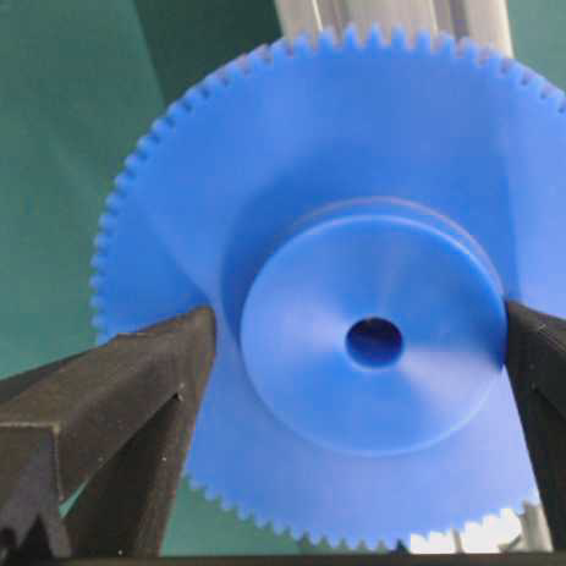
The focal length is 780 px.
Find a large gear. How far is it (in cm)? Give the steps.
Pixel: (351, 194)
Edge pixels: (198, 485), (534, 73)
Size in pixels = √((534 - 198)² + (485 - 73)²) = 532 px
True size ≈ 12.0 cm
Distance from the camera = focal length · true size / size in pixels = 780 · 12.0 / 532 = 17.6 cm
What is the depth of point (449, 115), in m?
0.154
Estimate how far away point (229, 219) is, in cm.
16.0
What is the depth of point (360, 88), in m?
0.151
